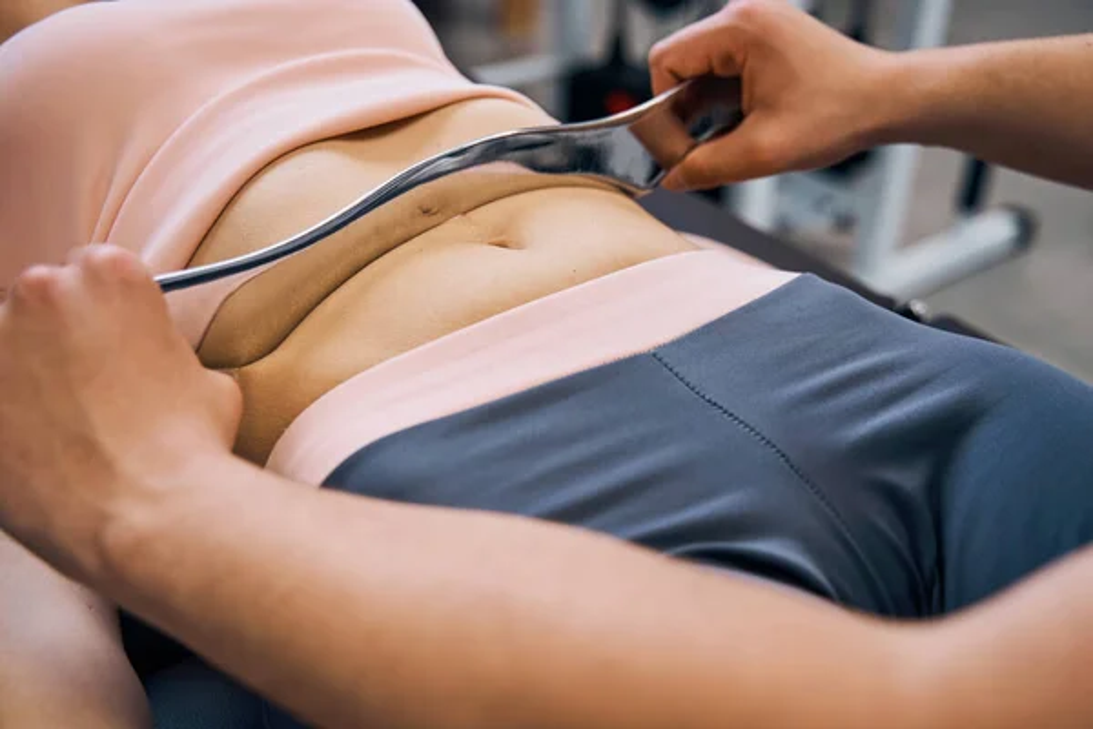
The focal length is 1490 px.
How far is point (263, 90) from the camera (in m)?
0.82
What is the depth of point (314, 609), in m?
0.55
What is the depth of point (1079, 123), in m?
0.84
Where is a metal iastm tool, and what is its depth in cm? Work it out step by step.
Pixel: (538, 154)
Edges: (155, 279), (740, 104)
Apparent size = √((740 - 155)² + (279 - 104)²) = 611 px
Physical size ≈ 34.0 cm
Distance from the camera = focal length · physical size / apparent size = 1490 · 34.0 / 611 = 82.9 cm
